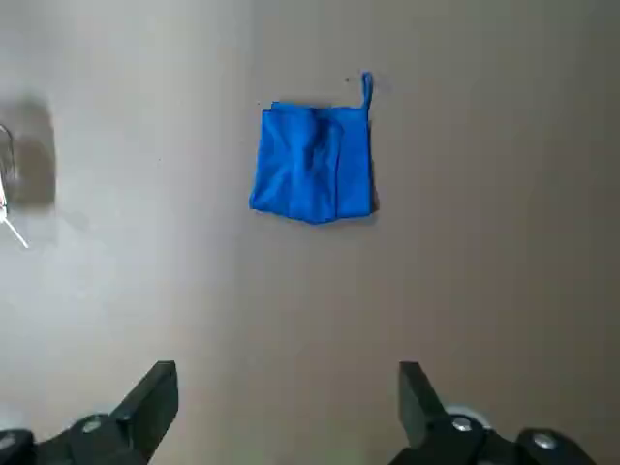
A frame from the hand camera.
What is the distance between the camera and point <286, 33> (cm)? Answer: The camera is 48.2 cm from point <286, 33>.
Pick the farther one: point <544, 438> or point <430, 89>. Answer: Farther: point <430, 89>
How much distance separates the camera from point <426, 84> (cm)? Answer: It's 49.3 cm away.
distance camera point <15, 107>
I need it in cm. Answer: Estimated at 50.0 cm.
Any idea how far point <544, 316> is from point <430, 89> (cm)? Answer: The distance is about 37.0 cm.
